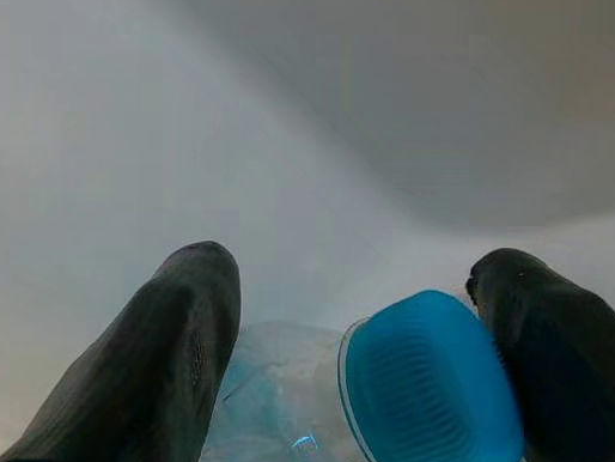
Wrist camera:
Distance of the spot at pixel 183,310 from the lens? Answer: Maybe 69 mm.
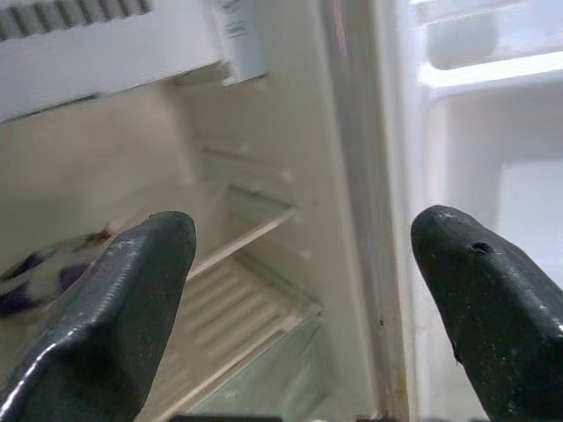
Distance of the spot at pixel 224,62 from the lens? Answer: Maybe 364 mm.
